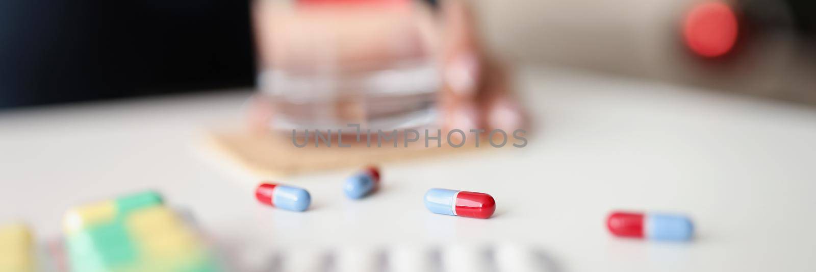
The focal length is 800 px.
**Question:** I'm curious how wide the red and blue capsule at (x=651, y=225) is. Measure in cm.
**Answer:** 0.6 centimetres or so.

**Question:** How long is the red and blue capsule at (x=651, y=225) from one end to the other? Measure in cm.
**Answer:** Probably 2.2 centimetres.

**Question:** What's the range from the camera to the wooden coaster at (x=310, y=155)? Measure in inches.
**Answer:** The depth is 10.9 inches.

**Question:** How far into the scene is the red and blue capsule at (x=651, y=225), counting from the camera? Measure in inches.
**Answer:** Depth: 7.9 inches.

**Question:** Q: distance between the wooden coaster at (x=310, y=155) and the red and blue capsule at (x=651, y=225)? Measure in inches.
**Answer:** Roughly 4.9 inches in a straight line.

